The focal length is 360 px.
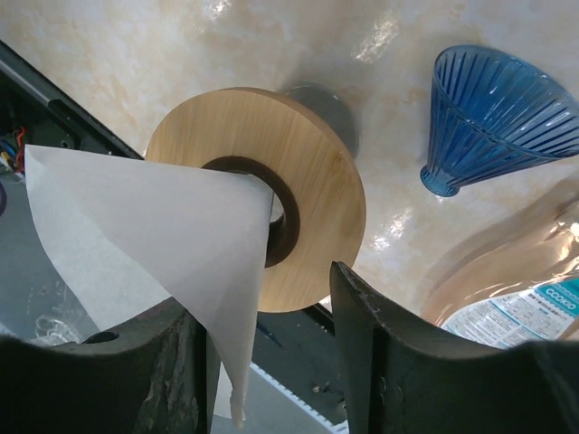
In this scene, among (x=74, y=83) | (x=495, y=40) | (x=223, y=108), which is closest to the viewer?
(x=223, y=108)

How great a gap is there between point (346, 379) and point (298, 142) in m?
0.094

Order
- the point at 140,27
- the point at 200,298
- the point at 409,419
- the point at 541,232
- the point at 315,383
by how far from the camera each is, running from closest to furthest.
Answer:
the point at 409,419 < the point at 200,298 < the point at 541,232 < the point at 140,27 < the point at 315,383

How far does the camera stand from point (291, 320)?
39.3cm

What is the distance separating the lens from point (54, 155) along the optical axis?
0.377ft

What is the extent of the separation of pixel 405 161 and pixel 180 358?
9.71 inches

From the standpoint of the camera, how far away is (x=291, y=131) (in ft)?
0.493

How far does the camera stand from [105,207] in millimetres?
106

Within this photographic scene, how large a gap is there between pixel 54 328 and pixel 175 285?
606 millimetres

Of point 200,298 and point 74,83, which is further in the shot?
point 74,83

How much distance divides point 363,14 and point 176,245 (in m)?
0.223

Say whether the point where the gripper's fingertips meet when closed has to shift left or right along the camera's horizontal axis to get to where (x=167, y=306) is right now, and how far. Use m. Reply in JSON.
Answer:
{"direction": "left", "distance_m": 0.029}

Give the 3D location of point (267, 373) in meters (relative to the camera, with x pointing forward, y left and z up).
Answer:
(0.444, 0.028, -0.193)

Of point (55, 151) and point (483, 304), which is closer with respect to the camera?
point (55, 151)

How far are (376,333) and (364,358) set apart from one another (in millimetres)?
16

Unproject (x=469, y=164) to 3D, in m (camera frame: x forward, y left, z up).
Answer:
(0.214, -0.109, 0.034)

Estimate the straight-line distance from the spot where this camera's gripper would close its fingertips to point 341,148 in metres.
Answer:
0.057

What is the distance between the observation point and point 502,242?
0.282 m

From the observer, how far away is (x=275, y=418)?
48.5cm

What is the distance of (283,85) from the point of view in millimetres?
286

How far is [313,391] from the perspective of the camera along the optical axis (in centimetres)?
42.8

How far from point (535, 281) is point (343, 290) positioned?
0.632 ft

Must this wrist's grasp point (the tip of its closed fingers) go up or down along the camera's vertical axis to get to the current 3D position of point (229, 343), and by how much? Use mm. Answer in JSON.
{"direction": "down", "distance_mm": 19}

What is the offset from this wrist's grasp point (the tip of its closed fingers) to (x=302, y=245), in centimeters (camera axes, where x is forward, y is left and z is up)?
(2.4, -1.0, 0.8)

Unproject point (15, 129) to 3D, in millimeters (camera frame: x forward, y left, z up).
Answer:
(390, 305, 101)

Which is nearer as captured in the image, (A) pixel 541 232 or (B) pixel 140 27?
(A) pixel 541 232

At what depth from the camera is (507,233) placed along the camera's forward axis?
0.920ft
